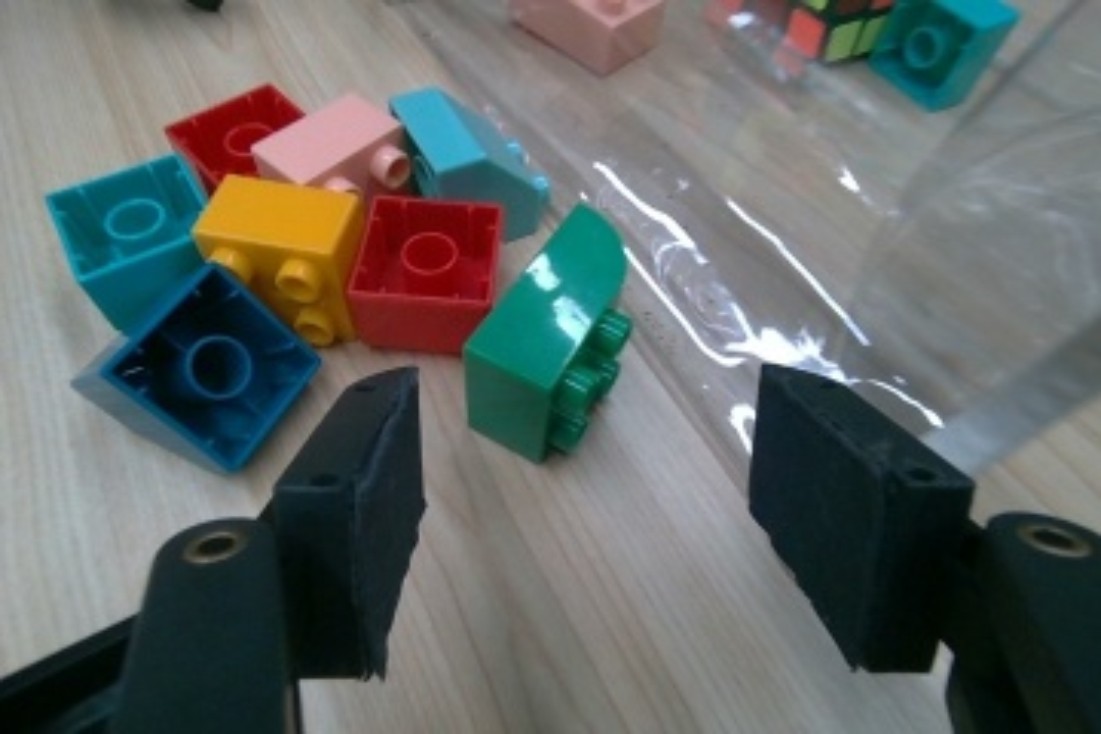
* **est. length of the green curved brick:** 52 millimeters
